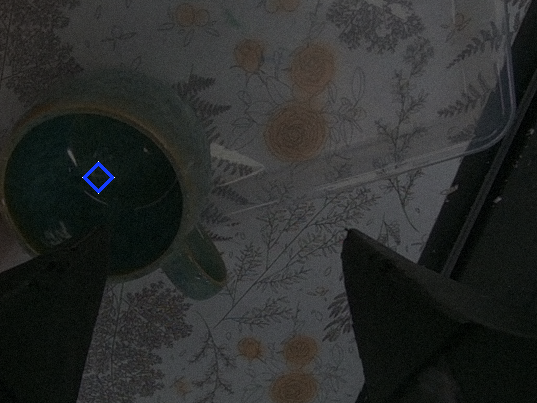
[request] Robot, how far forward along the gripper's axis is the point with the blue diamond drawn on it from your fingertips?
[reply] 4.1 in
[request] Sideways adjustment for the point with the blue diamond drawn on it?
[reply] Left: 3.2 in
